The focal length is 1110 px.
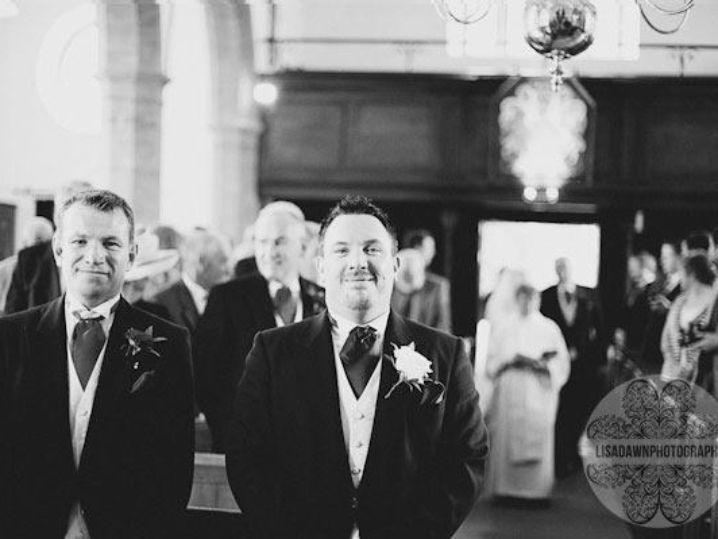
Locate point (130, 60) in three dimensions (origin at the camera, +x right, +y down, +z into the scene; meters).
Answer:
(-2.28, -2.09, 11.09)

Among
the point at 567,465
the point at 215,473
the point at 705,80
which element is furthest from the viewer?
the point at 705,80

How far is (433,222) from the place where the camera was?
51.4 ft

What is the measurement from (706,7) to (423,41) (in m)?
3.94

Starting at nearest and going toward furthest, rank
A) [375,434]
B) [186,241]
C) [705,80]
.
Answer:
[375,434], [186,241], [705,80]

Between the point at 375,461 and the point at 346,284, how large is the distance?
0.52 metres

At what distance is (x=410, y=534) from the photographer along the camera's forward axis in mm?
3184

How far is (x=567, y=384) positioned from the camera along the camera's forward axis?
10.5 m

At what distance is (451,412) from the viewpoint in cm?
334

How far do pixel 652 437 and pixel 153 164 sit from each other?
21.5 ft

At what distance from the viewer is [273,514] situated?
3.17 meters

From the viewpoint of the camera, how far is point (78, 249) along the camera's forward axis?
3.28 m

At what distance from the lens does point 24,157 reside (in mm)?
17325

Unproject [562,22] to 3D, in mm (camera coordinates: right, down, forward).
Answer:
(879, -1069, 4820)

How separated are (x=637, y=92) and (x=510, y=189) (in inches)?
83.0

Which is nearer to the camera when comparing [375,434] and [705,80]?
[375,434]

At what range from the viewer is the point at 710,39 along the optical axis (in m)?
15.5

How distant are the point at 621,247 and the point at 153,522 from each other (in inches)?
495

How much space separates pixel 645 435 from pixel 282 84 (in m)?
10.4

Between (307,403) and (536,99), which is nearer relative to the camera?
(307,403)

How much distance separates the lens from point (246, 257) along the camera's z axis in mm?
7236

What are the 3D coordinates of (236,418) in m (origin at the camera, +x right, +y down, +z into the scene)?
(-0.36, 0.43, 3.25)
